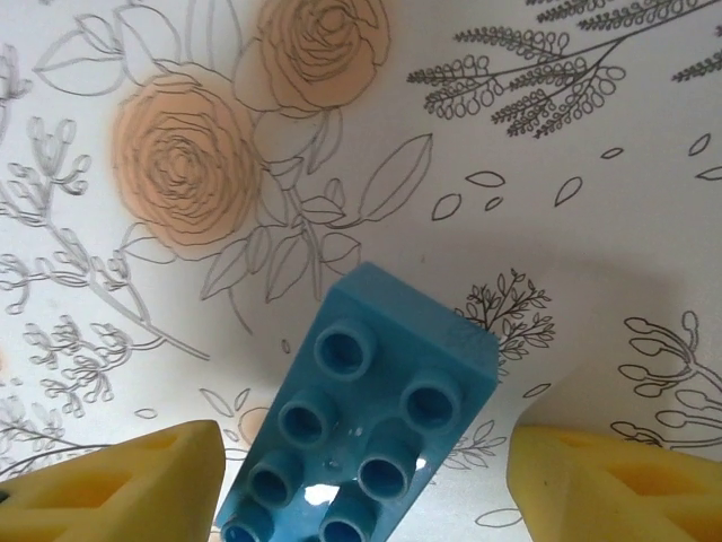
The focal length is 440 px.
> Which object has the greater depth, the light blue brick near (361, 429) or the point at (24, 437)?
the point at (24, 437)
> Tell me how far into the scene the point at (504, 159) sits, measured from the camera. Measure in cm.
approximately 7.9 cm
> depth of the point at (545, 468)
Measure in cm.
approximately 7.9 cm
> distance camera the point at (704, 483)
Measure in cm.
approximately 6.3 cm
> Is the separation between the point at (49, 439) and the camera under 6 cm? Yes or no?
no
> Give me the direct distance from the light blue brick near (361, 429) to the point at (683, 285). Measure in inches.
approximately 2.4 in
